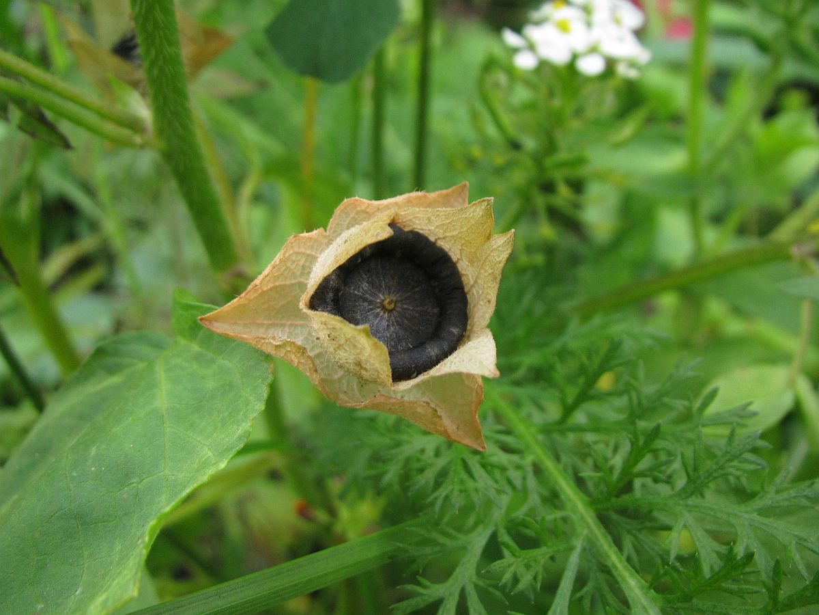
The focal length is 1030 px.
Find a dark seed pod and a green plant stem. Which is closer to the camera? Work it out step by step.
Dark seed pod: pixel (401, 299), depth: about 8.4 cm
Green plant stem: pixel (684, 276), depth: about 12.2 cm
Compare the depths: 8.4 < 12.2
Closer: dark seed pod
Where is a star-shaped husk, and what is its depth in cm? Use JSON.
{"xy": [355, 345], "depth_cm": 7.3}
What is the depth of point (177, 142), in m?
0.087
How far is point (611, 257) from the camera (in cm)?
13.9
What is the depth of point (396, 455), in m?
0.087
